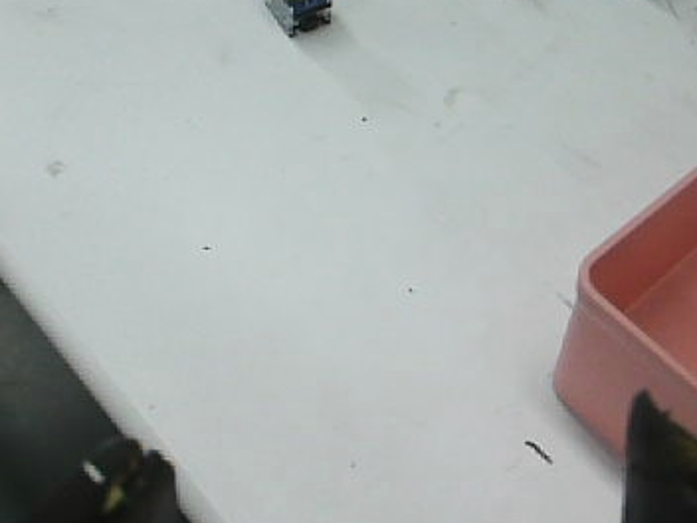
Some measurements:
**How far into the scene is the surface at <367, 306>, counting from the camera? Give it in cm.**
~49 cm

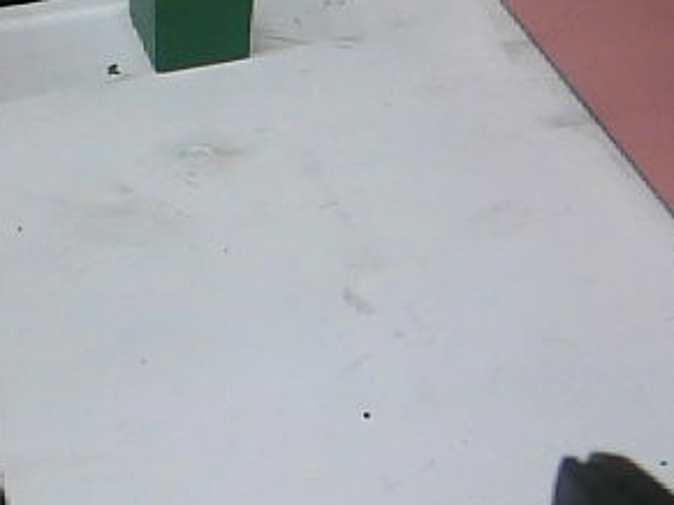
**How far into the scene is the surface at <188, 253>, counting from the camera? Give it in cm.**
~48 cm

